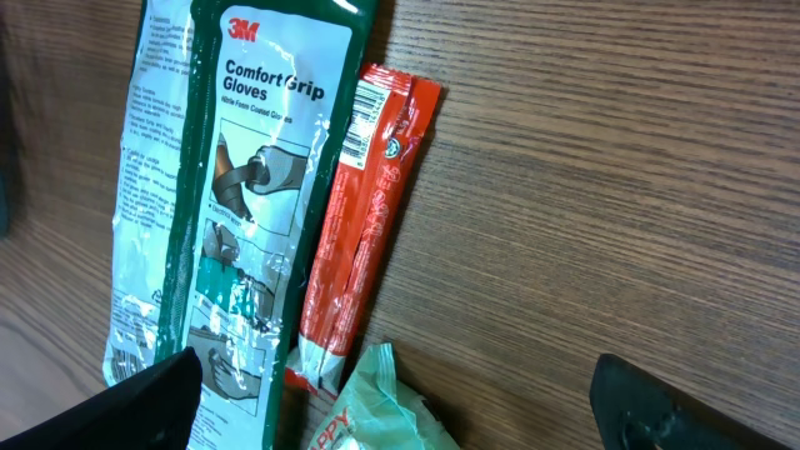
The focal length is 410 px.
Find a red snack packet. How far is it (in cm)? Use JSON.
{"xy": [395, 95], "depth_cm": 15.3}
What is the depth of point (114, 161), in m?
0.24
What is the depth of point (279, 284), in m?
0.18
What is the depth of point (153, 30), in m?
0.20
